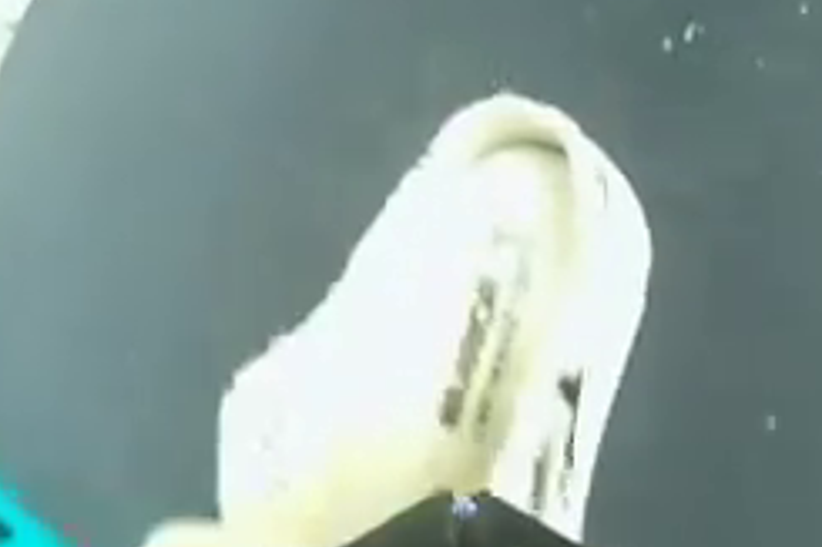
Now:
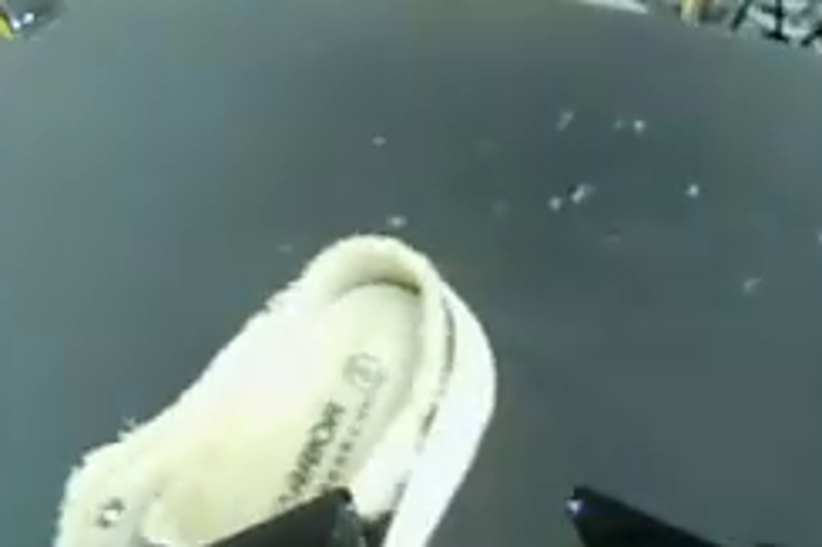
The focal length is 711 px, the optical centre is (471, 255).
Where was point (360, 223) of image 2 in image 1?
[472, 93]
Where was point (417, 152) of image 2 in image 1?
[512, 19]
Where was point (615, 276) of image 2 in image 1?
[745, 105]
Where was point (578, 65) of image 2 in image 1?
out of view
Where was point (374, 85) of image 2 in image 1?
out of view
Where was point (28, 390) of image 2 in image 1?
[141, 350]
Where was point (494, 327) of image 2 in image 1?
[635, 177]
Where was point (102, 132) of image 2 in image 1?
[167, 76]
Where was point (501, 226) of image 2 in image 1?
[617, 75]
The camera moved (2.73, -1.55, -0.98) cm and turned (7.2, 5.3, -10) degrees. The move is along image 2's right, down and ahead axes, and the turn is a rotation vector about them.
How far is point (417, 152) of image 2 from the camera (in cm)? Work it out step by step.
In image 1: (512, 19)
Lens distortion: too large to triangulate
Depth: about 30.6 cm
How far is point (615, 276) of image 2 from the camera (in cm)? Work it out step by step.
In image 1: (745, 105)
Lens distortion: too large to triangulate
Depth: about 25.8 cm
